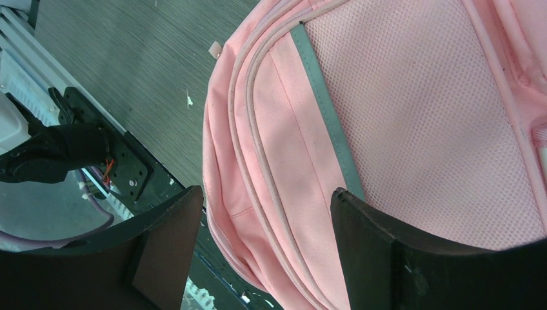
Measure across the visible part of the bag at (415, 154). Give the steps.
Physical span ≈ 21.5 cm
Opposite edges: (203, 154), (536, 154)
Apparent span = 536 − 203 = 333 px
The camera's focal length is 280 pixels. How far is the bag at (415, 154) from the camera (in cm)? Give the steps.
Distance = focal length × physical span ÷ apparent span = 280 × 21.5 ÷ 333 = 18.1 cm
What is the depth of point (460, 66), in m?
0.151
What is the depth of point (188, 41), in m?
0.317
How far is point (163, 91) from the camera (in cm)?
34.8
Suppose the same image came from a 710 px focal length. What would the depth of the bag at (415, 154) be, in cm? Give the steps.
Distance = focal length × physical span ÷ apparent span = 710 × 21.5 ÷ 333 = 45.8 cm
